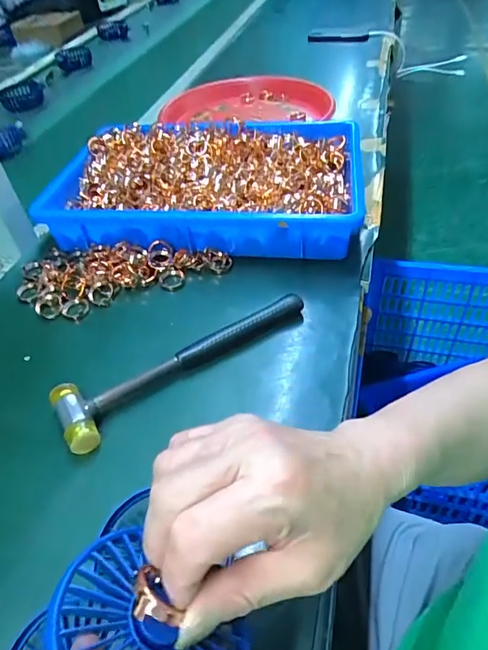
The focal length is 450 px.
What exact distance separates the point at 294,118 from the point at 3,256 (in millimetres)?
496

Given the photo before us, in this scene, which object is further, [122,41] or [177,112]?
[122,41]

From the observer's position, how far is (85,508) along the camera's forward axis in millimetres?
328

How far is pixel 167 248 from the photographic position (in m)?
0.499

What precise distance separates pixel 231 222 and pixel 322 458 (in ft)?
1.032

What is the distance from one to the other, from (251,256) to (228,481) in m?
0.352

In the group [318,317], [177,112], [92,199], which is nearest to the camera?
[318,317]

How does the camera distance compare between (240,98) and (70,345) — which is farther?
(240,98)

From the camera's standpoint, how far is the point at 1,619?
28.2cm

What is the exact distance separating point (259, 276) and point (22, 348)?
254 mm

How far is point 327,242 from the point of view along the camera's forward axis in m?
0.477

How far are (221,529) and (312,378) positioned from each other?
23.5 cm

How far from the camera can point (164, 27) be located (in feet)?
3.528

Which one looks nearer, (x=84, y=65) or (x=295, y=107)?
(x=295, y=107)

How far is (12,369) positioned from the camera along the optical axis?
423 millimetres

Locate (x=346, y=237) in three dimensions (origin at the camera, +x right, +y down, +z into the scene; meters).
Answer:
(0.107, -0.092, 0.470)

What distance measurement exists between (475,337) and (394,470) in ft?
3.185

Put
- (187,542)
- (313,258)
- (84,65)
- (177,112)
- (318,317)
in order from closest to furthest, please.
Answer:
(187,542), (318,317), (313,258), (177,112), (84,65)

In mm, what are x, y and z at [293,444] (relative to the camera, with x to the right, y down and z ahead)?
(22, 53, 200)

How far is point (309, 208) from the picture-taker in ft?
1.603

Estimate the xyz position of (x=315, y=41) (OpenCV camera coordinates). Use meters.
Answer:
(0.166, -0.659, 1.040)

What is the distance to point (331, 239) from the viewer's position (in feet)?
1.554

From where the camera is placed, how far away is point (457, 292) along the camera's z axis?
39.35 inches
